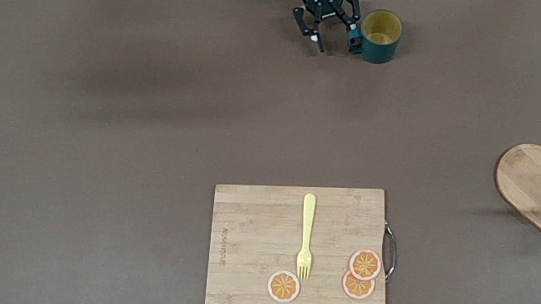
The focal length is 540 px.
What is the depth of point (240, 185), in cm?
106.3
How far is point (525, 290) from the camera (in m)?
0.997
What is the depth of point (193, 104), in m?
1.140
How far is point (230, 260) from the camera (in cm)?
101.3
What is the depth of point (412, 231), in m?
1.039
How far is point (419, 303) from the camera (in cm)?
99.4
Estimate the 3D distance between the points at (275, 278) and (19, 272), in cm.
48.8
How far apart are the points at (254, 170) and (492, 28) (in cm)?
60.5
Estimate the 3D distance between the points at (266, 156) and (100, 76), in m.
0.404
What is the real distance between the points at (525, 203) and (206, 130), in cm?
64.7
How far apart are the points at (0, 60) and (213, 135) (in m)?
0.506
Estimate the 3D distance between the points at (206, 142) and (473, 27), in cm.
63.0
